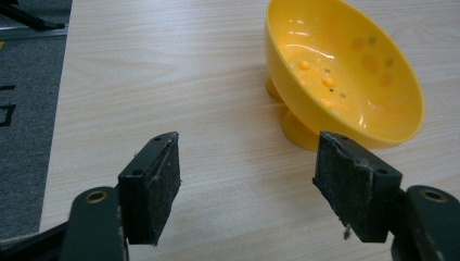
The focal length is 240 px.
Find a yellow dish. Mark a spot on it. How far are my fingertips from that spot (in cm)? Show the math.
Where the fingertips would meet: at (251, 144), depth ≈ 11.2 cm
Yellow dish: at (342, 79), depth ≈ 16.9 cm
Forward = object depth - fingertip depth = 16.9 - 11.2 = 5.7 cm
Right of the fingertips ≈ 7.1 cm
Down from the fingertips ≈ -4.3 cm
Total distance = √(forward² + right² + down²) = √(5.7² + 7.1² + (-4.3)²) = 10.1 cm
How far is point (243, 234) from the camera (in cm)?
12.7
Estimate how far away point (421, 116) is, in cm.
12.0
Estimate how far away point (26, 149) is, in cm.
78.0
